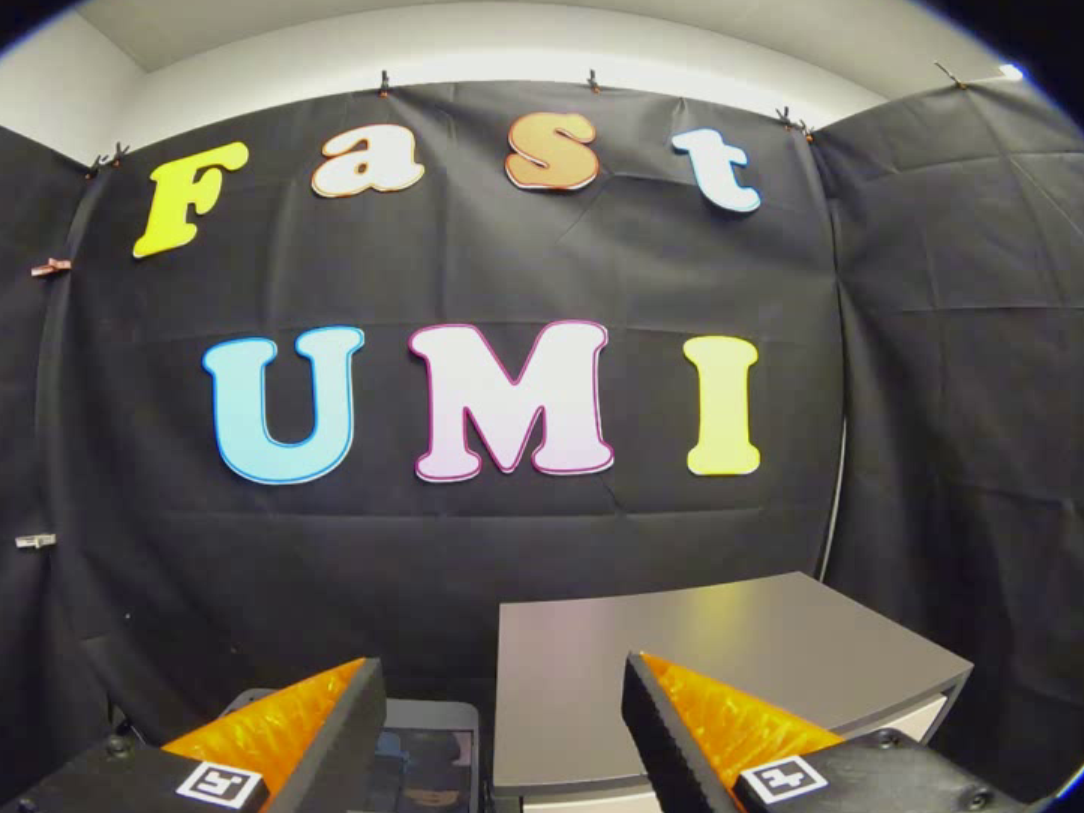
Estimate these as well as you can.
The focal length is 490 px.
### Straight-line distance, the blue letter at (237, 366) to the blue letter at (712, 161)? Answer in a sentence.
The distance is about 109.1 centimeters.

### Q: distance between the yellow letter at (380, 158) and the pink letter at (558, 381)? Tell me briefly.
About 65.3 centimeters, straight-line.

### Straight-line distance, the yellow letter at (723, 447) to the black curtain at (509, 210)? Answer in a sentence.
I get 65.8 centimeters.

